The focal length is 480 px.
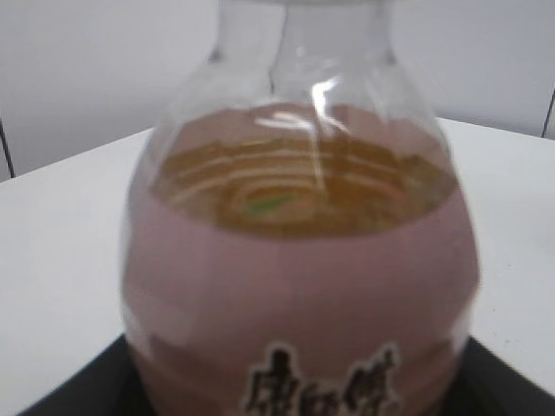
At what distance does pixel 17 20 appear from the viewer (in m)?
0.436

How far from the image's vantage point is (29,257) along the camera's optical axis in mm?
309

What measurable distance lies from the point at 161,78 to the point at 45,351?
14.96 inches

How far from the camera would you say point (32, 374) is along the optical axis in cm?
23.3

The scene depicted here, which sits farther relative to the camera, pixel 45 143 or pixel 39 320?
pixel 45 143

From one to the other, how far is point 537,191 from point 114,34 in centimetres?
43.0

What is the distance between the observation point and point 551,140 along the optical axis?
527mm

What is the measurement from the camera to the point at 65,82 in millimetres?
486

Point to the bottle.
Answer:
(300, 270)

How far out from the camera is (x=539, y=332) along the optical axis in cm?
25.9

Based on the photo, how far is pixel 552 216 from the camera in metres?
0.374

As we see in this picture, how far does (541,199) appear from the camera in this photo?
0.398 meters

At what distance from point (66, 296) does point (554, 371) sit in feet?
0.859

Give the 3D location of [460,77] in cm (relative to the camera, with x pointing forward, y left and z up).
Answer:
(54.6, -20.7, 14.9)

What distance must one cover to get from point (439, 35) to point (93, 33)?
370mm

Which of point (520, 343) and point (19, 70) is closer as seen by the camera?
point (520, 343)

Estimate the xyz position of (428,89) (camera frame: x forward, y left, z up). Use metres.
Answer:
(0.571, -0.179, 0.142)
